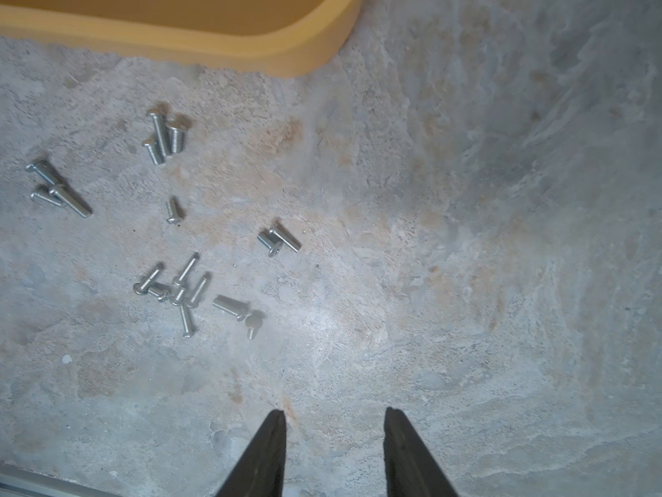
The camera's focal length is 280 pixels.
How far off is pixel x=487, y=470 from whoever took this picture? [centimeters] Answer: It's 20.9 cm away.
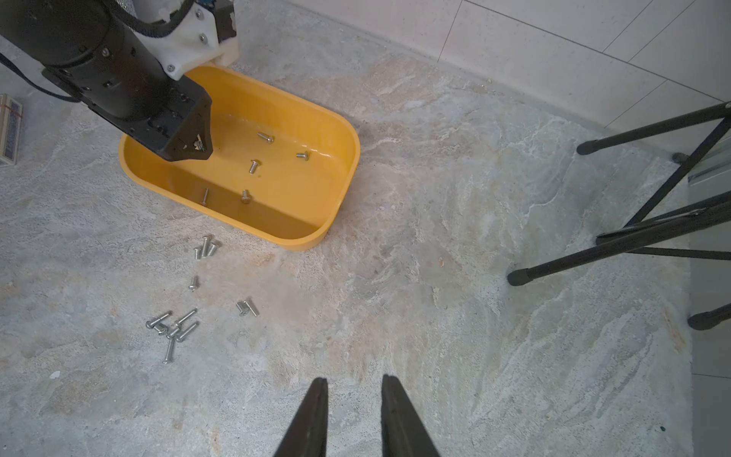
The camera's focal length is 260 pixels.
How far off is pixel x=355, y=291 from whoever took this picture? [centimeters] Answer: It's 31.7 cm away.
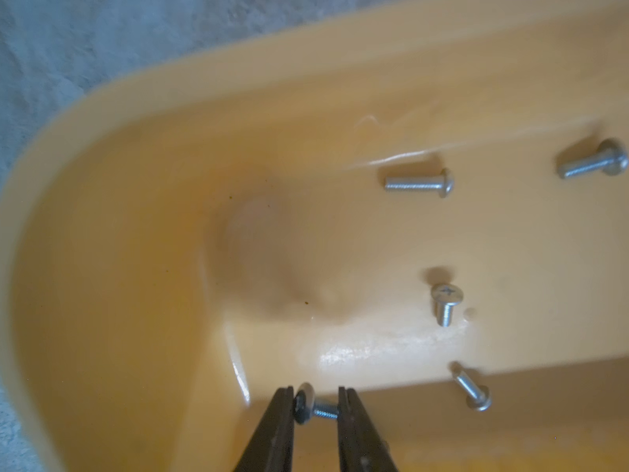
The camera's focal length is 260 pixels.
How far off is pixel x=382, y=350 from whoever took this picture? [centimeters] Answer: It's 11.1 cm away.
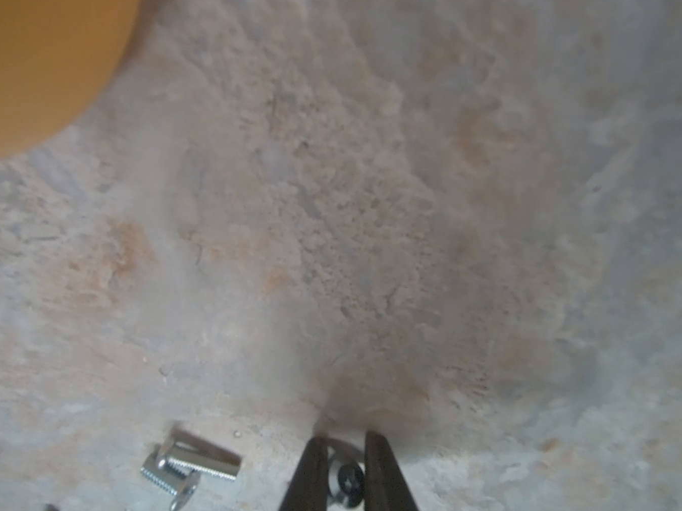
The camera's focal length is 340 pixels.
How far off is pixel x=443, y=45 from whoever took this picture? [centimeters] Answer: It's 6.0 cm away.
